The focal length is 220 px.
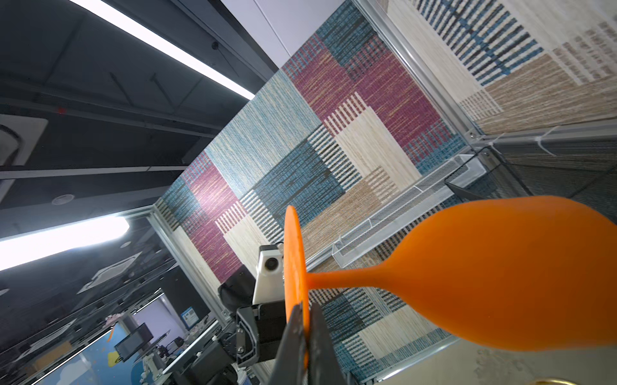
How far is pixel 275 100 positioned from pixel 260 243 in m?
0.475

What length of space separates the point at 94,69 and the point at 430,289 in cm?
314.9

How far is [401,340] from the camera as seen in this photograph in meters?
0.732

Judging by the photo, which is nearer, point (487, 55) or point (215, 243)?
point (487, 55)

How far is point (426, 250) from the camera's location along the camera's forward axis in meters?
0.115

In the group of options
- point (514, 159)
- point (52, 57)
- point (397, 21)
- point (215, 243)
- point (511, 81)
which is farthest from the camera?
point (52, 57)

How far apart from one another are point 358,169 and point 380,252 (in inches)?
10.47

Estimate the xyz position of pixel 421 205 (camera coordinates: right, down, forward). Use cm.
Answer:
(32.3, 4.0, 60.4)

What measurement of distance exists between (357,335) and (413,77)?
0.809 m

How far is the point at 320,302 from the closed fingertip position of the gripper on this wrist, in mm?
763

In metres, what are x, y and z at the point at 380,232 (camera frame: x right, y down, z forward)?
(0.220, 0.115, 0.629)

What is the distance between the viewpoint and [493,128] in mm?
530

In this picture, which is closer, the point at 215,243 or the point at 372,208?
the point at 372,208

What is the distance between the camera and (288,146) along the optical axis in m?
0.734

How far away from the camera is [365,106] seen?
2.195 ft

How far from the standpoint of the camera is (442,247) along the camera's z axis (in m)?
0.111

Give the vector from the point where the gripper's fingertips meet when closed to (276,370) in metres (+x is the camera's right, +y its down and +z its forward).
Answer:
(-0.007, -0.003, -0.034)

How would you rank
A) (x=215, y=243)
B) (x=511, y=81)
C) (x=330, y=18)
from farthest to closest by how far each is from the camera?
1. (x=215, y=243)
2. (x=330, y=18)
3. (x=511, y=81)

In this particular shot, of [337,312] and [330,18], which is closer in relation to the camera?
[330,18]

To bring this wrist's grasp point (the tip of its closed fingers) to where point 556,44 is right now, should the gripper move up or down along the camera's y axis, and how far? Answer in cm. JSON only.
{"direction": "up", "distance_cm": 23.6}

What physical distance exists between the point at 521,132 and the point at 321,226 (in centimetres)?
53.9

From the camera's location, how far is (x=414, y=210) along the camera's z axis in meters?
0.606

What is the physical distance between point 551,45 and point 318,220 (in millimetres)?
606

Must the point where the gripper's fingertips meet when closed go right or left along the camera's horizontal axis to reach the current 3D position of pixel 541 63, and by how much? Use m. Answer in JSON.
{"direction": "right", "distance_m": 0.357}

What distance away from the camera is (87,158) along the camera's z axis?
2.139 metres

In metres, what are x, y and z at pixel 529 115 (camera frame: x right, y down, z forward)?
(0.426, -0.133, 0.411)

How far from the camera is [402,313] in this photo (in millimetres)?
721
